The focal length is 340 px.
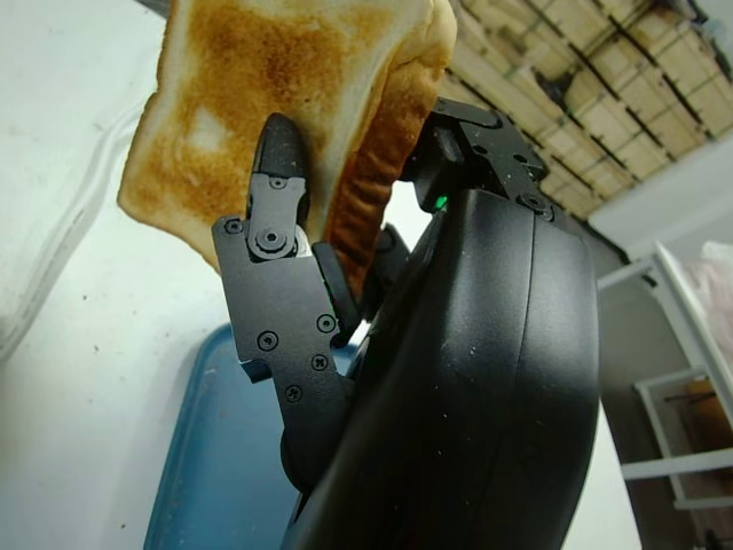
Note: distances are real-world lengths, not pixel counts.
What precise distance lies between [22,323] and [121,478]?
0.314 feet

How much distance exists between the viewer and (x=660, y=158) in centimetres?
243.2

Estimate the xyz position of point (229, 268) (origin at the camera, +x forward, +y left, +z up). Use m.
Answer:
(0.077, 0.028, 0.000)

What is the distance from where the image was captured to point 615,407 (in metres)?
1.717

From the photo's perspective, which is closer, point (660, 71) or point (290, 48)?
point (290, 48)

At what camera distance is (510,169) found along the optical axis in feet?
0.296

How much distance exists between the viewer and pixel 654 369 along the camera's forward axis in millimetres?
2166

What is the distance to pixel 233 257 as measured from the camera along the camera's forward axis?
0.078 m

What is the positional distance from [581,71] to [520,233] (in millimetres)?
2835

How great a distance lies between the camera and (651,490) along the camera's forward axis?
5.145 ft

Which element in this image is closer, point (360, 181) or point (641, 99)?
point (360, 181)

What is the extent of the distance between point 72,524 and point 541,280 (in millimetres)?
214

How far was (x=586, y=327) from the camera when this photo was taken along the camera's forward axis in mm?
62

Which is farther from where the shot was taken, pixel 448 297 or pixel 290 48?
pixel 290 48

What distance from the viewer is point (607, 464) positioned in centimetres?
38.6

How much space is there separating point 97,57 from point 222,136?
0.968 ft

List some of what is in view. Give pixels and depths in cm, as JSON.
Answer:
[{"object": "toast", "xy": [286, 102], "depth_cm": 10.5}]

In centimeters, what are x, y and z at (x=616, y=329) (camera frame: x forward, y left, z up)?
(216.5, -166.1, -38.2)
